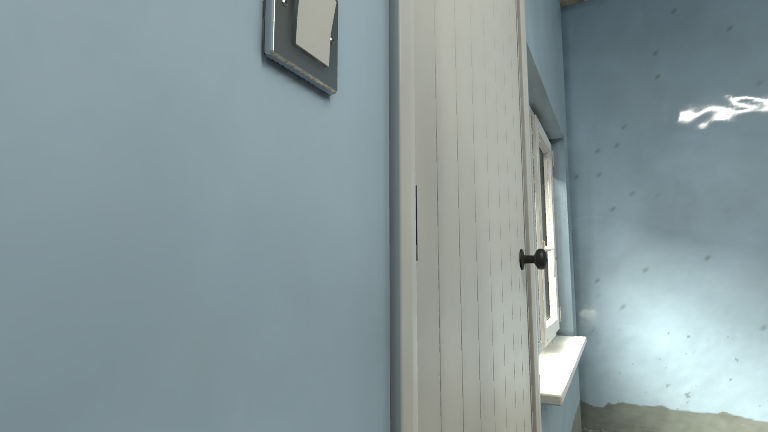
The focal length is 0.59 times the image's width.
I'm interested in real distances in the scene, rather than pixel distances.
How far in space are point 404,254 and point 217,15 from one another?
28.8 centimetres

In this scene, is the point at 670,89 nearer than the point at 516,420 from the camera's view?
No

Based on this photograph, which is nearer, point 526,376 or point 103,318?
point 103,318

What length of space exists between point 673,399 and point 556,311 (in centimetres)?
75.0

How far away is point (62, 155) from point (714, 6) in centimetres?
314.3

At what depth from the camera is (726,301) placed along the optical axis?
229.2 cm

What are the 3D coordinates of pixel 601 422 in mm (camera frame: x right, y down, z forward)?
(1180, 1120, 2483)

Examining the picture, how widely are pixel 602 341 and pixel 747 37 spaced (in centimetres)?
175.7

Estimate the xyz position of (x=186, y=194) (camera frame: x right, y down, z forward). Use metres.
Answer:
(-0.111, -0.012, 0.256)

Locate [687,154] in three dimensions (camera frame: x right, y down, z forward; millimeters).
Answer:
(1613, -327, 2432)

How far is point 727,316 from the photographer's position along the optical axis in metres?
2.285

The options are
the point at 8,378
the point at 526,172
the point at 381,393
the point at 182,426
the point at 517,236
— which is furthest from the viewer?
the point at 526,172

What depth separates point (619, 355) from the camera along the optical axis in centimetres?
247.7

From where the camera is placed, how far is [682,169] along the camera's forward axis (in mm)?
2435

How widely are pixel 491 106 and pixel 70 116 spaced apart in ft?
2.842

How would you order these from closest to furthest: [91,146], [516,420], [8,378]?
[8,378], [91,146], [516,420]

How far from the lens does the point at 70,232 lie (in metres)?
0.201

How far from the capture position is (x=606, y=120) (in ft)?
8.619

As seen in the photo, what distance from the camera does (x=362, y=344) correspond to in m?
0.423

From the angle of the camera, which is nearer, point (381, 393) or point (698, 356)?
point (381, 393)

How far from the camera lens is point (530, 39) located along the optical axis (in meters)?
1.539

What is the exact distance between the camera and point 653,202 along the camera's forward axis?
8.134 feet

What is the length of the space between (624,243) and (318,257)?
2.559m
